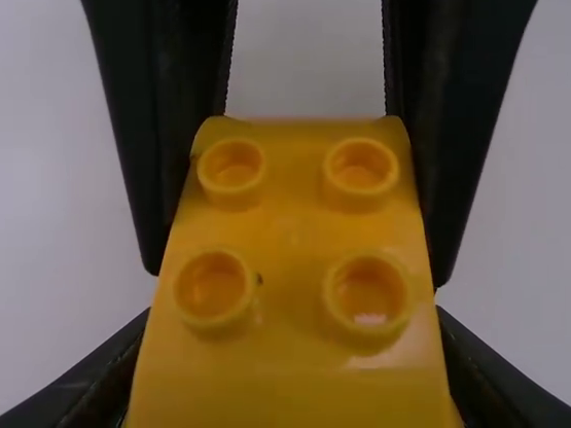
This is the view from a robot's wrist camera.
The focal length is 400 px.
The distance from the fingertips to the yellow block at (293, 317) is 45 millimetres.
